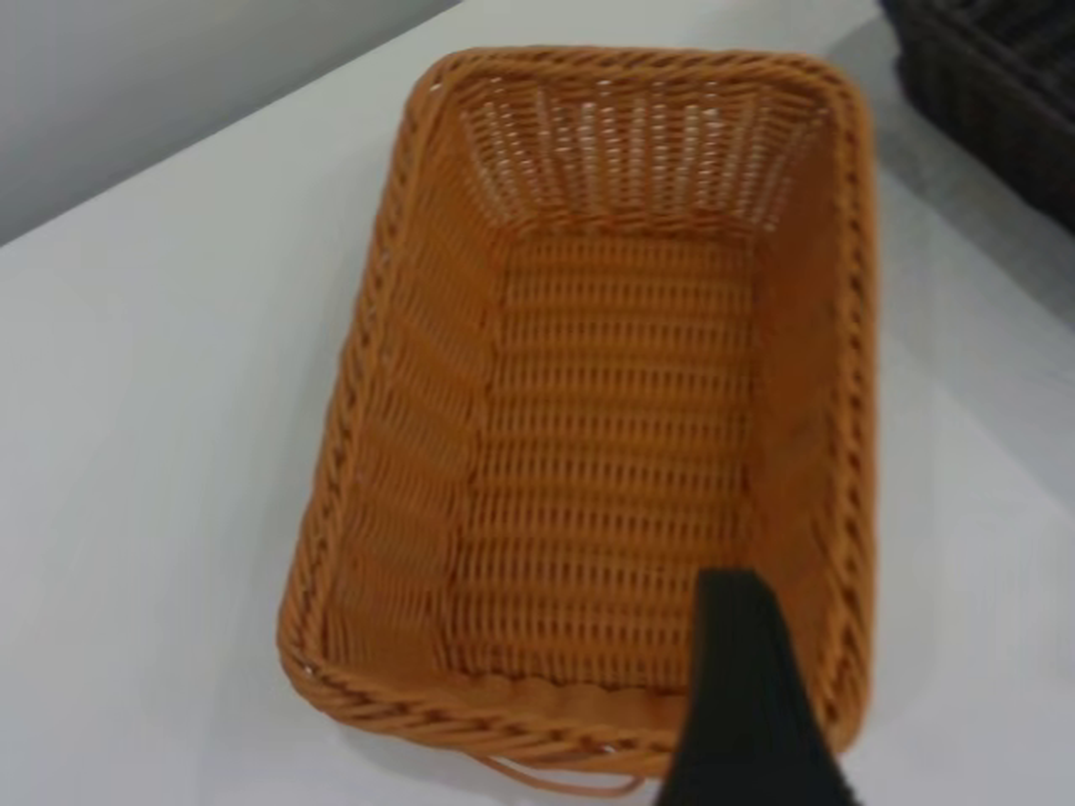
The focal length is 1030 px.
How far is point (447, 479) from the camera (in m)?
0.456
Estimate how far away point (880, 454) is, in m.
0.466
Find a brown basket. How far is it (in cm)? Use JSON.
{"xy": [605, 405], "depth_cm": 47.4}
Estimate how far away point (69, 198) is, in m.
0.637
